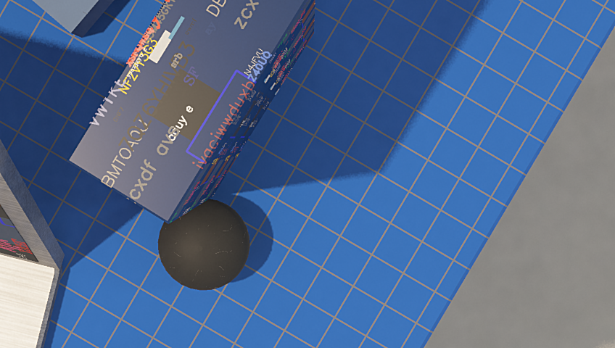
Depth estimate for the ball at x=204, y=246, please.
575 millimetres or so.

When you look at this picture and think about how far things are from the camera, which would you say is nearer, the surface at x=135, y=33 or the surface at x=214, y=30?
Closer: the surface at x=214, y=30

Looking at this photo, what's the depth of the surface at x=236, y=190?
It's 618 millimetres away.

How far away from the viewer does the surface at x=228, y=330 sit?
It's about 620 millimetres away.

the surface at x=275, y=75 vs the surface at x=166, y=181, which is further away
The surface at x=275, y=75, it's more distant.

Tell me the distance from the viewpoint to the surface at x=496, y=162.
617 millimetres or so.

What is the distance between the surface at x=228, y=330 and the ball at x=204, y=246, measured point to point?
That's roughly 63 millimetres.

